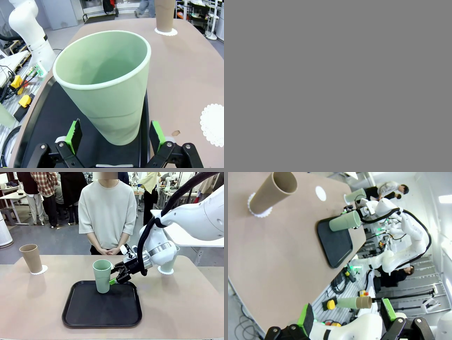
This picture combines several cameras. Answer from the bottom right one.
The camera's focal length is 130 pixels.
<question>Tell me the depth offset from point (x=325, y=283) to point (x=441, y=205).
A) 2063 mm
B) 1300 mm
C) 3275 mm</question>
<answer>A</answer>
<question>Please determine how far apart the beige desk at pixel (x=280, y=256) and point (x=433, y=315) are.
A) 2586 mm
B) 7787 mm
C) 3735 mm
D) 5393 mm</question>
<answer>C</answer>
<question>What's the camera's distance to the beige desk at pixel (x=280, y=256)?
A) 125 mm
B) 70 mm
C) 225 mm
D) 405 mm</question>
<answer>D</answer>
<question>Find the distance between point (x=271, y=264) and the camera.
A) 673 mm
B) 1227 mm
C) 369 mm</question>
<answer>C</answer>
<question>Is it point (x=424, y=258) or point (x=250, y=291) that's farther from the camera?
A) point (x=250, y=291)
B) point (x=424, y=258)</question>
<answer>B</answer>
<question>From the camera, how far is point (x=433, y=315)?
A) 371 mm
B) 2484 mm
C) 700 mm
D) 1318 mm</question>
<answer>B</answer>
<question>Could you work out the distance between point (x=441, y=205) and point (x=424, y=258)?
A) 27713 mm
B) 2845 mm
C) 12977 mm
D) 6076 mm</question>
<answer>B</answer>
